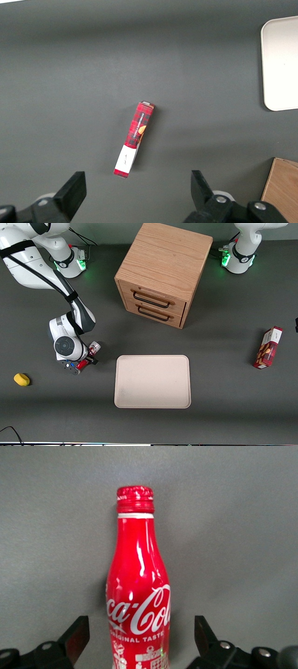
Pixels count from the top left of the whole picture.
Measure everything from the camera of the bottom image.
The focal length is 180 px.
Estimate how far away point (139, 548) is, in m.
0.12
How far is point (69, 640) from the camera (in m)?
0.11
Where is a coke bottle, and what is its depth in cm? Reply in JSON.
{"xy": [138, 599], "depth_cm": 12.0}
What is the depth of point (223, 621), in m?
0.20
